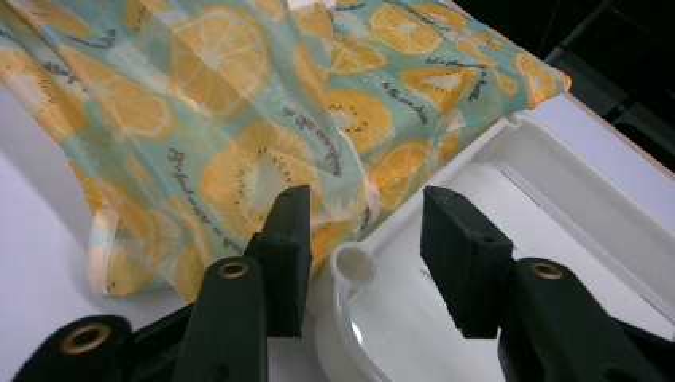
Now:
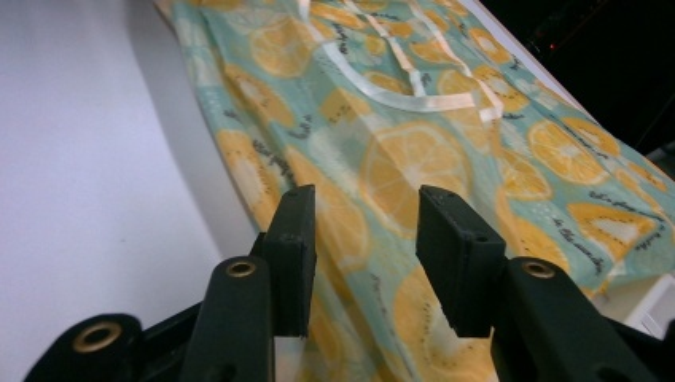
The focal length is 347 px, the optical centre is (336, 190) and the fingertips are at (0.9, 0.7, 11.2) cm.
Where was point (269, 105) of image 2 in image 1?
[51, 17]
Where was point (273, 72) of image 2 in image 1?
out of view
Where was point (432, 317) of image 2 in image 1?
[251, 184]
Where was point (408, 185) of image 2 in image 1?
[208, 67]
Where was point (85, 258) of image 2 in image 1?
out of view
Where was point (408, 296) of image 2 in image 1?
[220, 168]
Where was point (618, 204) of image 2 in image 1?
[450, 63]
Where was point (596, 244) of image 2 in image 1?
[418, 95]
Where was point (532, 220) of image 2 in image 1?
[363, 89]
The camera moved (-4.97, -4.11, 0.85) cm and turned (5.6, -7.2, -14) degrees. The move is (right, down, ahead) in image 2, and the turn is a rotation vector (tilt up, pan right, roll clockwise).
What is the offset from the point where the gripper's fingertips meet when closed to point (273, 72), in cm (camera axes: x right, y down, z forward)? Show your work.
Same point in image 1: out of view, so can't triangulate
Depth: about 18.0 cm
Right of the camera = (x - centre x) * depth / focal length = (273 - 336) * 18.0 / 347 = -3.3 cm
Down from the camera = (y - centre y) * depth / focal length = (72 - 190) * 18.0 / 347 = -6.1 cm
From the fingertips = (right, down, depth) - fingertips = (-3.3, -6.1, 18.0) - (0.9, 0.7, 11.2) = (-4.2, -6.8, 6.8) cm
Between the fingers? no
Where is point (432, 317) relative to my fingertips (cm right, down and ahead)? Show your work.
Same point in image 1: (251, 184)
Lens distortion: small
With the camera's turn undone = (251, 184) rotated by (-5.6, 7.2, 14) degrees = (295, 203)
Parallax in x = 295 - 432 = -137 px
Pixels from centre = 295 - 336 = -41 px
Depth = (focal length * move right - pixels from centre * move ahead) / parallax = (347 * (-4.97) - (-41) * 0.85) / (-137) = (-1724.59 - (-34.85)) / (-137) = -1689.74 / (-137) = 12.3 cm
Right of the camera = (x - centre x) * depth / focal length = (432 - 336) * 12.3 / 347 = 3.4 cm
Down from the camera = (y - centre y) * depth / focal length = (317 - 190) * 12.3 / 347 = 4.5 cm
From the fingertips = (right, down, depth) - fingertips = (3.4, 4.5, 12.3) - (0.9, 0.7, 11.2) = (2.5, 3.8, 1.1) cm
Between the fingers? no
